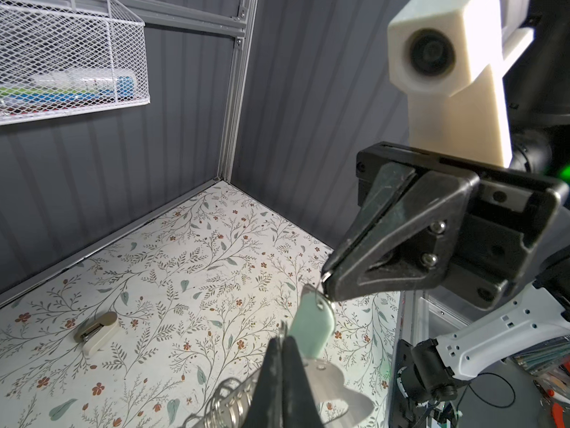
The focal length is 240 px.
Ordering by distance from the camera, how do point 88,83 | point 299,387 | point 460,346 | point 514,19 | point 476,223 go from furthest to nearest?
point 460,346
point 88,83
point 476,223
point 514,19
point 299,387

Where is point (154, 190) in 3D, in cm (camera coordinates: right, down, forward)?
(-37.8, -6.3, 68.2)

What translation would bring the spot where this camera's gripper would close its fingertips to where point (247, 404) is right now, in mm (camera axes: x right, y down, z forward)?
(-15, 32, 17)

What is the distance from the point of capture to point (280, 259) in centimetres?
70.5

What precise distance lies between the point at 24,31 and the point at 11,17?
15mm

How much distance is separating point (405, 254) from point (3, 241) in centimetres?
64.4

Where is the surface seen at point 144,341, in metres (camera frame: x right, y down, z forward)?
(-0.271, 0.230, 0.456)

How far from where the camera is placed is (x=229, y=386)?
1.449ft

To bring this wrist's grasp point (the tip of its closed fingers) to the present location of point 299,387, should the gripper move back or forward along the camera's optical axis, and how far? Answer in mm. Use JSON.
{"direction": "back", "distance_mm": 26}

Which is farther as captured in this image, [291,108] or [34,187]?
[291,108]

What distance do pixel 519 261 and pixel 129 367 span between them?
1.797 ft

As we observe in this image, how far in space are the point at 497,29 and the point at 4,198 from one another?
0.632 m

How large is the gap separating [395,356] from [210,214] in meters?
0.621

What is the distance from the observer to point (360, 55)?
0.578m

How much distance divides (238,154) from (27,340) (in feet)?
2.251

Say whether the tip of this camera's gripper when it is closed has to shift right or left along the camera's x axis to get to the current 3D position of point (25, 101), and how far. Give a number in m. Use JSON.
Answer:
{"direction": "left", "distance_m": 0.306}

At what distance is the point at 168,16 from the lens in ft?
1.553

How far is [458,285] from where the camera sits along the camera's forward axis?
0.142 metres

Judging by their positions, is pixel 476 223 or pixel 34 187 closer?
pixel 476 223

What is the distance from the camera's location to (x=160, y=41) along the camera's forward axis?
49.5 centimetres

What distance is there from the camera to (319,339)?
0.372ft

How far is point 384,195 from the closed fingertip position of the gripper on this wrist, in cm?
9.3

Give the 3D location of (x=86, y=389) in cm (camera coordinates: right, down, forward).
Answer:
(-32.6, 26.8, 38.4)

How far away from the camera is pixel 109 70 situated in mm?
352

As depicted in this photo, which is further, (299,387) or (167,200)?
(167,200)

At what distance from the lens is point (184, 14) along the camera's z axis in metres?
0.501

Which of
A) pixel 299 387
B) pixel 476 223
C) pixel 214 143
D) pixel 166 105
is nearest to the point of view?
pixel 299 387
